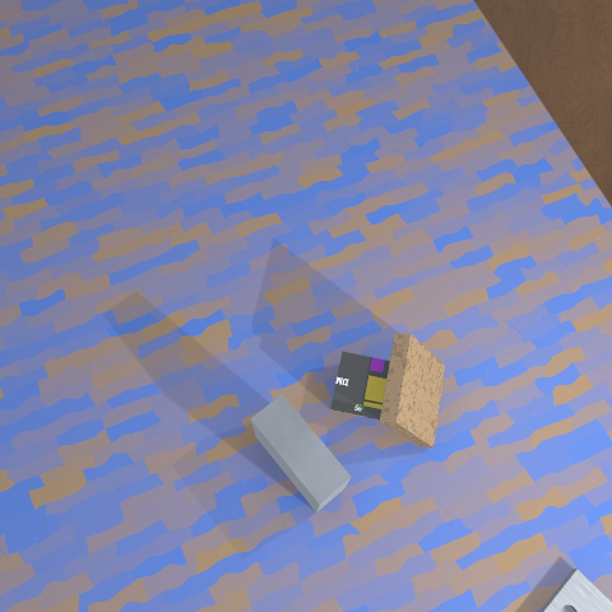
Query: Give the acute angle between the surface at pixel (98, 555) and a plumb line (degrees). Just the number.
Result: 90
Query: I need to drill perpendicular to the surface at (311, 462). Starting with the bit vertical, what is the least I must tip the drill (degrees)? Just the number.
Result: 0
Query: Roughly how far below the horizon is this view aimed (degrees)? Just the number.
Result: 69
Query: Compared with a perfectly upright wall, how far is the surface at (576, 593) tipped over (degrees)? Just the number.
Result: 90
